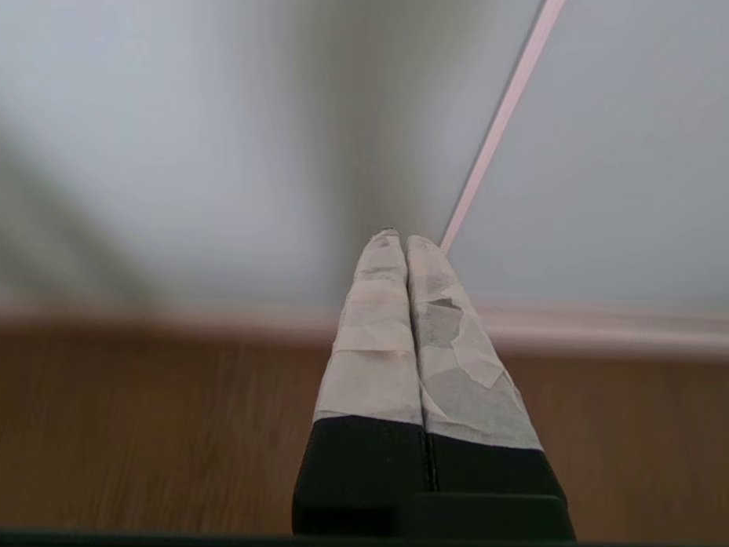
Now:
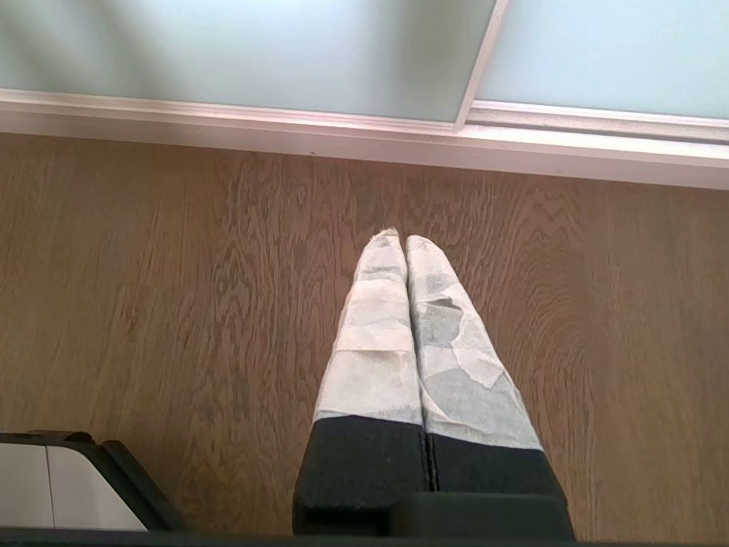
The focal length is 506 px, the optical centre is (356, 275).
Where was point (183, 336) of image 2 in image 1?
[166, 521]
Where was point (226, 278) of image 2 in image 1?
[206, 462]
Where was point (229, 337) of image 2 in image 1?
[209, 519]
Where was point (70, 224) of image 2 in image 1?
[60, 413]
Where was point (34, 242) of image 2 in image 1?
[26, 433]
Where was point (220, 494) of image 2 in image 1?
out of view
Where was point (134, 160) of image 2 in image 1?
[121, 348]
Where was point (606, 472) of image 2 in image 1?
out of view
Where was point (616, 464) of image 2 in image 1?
out of view
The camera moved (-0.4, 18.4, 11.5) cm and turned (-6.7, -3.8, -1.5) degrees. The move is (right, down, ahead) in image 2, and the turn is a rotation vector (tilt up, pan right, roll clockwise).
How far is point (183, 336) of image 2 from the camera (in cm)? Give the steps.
Match in image 1: (166, 521)
Lens distortion: small
With the camera's turn undone = (166, 521) rotated by (6.7, 3.8, 1.5) degrees = (206, 443)
Shift in y = 443 - 336 = 107 px
Pixels from centre = 443 - 275 = 168 px
Depth = (focal length × move down - pixels from centre × move ahead) / shift = (506 × 18.4 - 168 × 11.5) / 107 = (9310.4 - 1932) / 107 = 7378.4 / 107 = 69.0 cm
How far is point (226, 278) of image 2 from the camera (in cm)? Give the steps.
Match in image 1: (206, 462)
Lens distortion: small
With the camera's turn undone = (206, 462) rotated by (6.7, 3.8, 1.5) degrees = (243, 391)
Shift in y = 391 - 278 = 113 px
Pixels from centre = 391 - 275 = 116 px
Depth = (focal length × move down - pixels from centre × move ahead) / shift = (506 × 18.4 - 116 × 11.5) / 113 = (9310.4 - 1334) / 113 = 7976.4 / 113 = 70.6 cm
